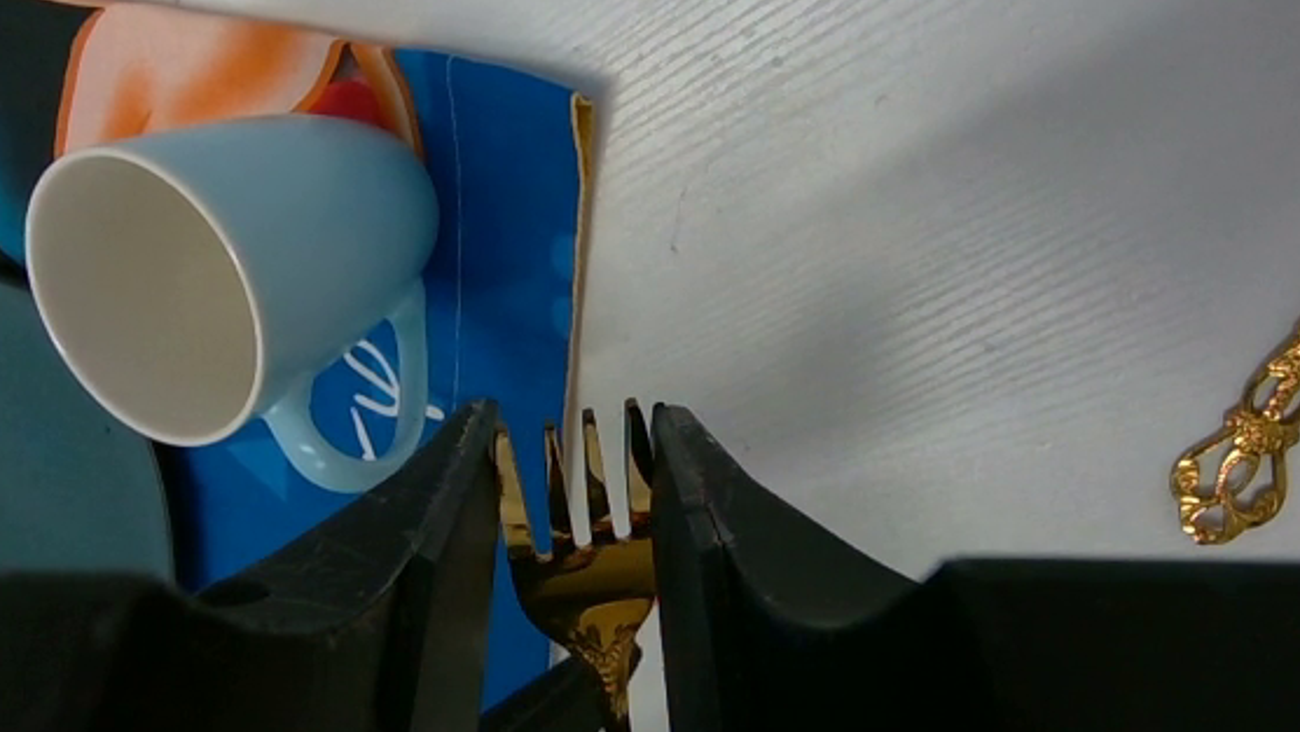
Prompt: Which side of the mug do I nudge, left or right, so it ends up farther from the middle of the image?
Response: right

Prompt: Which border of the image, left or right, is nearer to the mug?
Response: left

